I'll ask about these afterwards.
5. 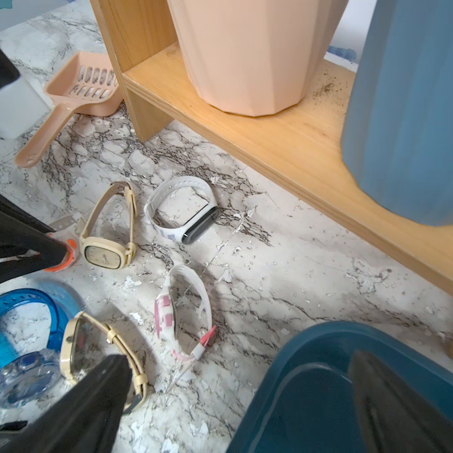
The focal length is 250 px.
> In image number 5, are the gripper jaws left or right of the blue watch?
right
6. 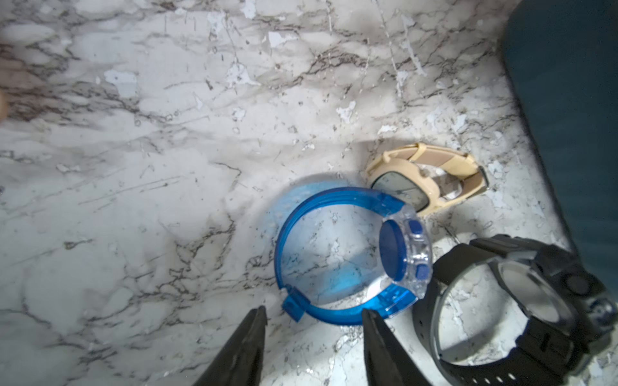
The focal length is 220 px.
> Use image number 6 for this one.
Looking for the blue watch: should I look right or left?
right
